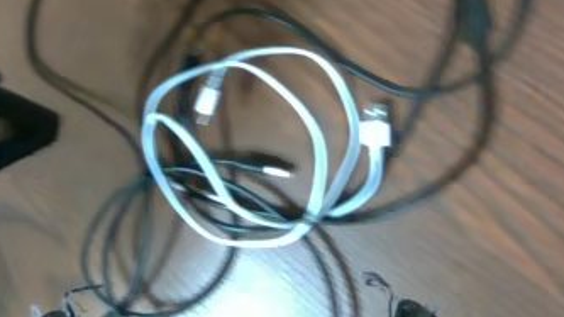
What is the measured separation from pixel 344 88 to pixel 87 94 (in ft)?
0.658

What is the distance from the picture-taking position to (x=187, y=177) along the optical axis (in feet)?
1.269

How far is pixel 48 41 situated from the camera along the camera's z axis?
43.3 centimetres

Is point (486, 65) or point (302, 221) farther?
point (302, 221)

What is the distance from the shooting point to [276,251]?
0.365m

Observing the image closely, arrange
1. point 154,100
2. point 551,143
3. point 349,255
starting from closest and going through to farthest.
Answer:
point 551,143 → point 349,255 → point 154,100

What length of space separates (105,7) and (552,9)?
30.6 cm

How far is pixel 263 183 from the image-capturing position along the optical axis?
37.1 cm

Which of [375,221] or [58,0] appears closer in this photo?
[375,221]

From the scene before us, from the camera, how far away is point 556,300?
31.8 centimetres

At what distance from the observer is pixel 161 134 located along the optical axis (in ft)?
1.297

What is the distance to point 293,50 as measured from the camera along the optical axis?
37.0cm

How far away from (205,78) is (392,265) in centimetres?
17.7

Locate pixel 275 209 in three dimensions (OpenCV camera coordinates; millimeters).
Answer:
(-5, 34, 367)

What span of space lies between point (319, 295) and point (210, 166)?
0.362 feet

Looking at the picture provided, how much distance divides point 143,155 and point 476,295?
239 mm

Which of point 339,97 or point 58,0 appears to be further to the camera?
point 58,0

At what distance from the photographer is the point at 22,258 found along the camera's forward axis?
424mm

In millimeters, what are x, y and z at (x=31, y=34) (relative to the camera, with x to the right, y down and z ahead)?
(-209, -104, 439)

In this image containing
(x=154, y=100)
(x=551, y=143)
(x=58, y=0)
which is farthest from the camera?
(x=58, y=0)

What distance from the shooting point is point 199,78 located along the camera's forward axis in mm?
389

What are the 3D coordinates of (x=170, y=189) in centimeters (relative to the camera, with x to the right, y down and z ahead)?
(-8.1, 2.2, 38.8)

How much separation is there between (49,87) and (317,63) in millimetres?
220
